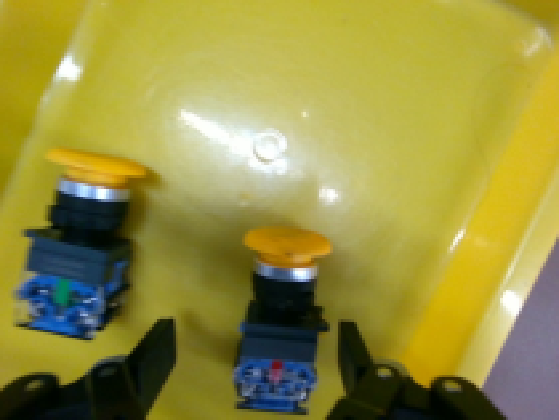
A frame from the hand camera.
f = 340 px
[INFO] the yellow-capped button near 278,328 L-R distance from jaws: right 1 cm
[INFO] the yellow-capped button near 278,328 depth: 14 cm
